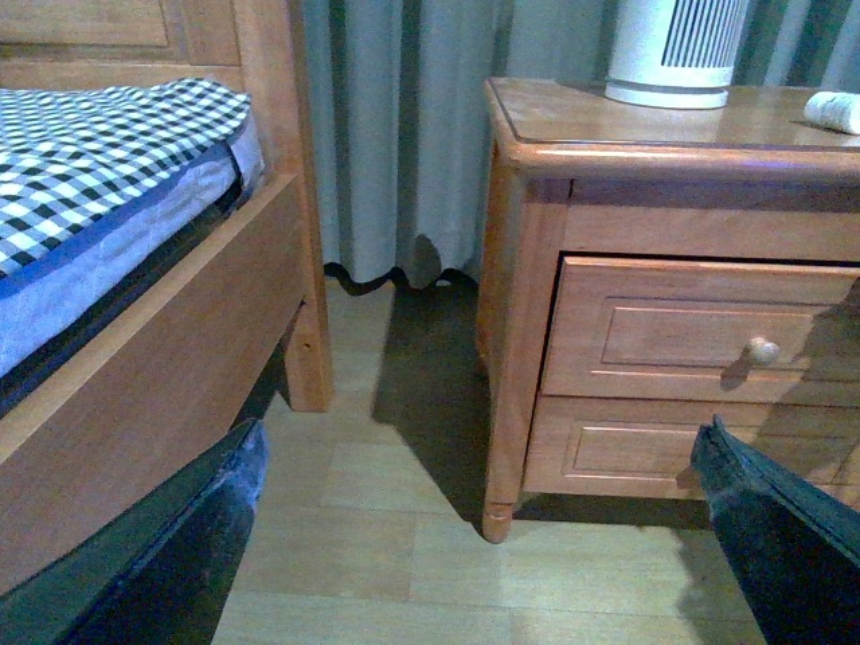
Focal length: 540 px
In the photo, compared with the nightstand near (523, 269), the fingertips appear lower.
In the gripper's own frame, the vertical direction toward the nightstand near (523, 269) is down.
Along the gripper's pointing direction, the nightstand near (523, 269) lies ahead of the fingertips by 33.2 cm.
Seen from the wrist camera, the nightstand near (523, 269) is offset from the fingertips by 6.9 cm to the right.
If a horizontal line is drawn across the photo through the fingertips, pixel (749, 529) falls below it.
